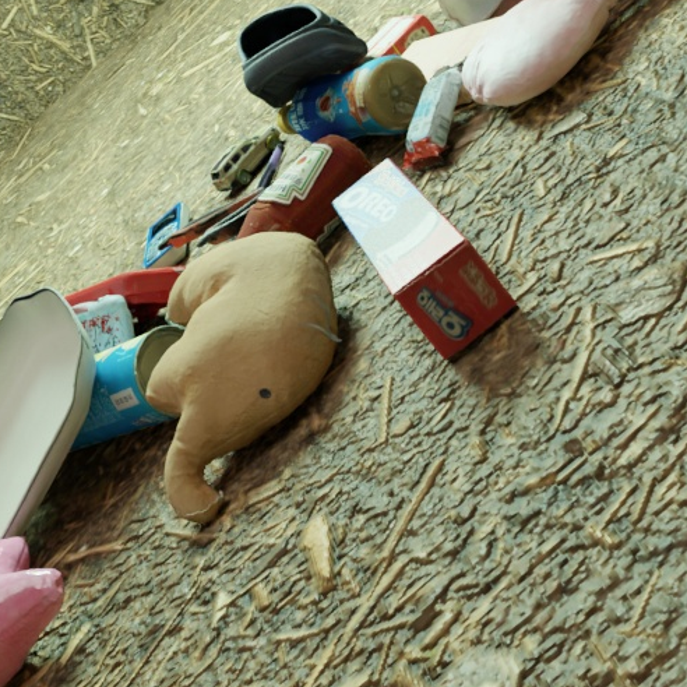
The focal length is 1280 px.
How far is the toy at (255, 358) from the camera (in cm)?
86.4
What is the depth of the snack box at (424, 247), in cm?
82.4
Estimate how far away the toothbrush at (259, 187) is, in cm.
124.8
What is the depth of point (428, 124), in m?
0.996
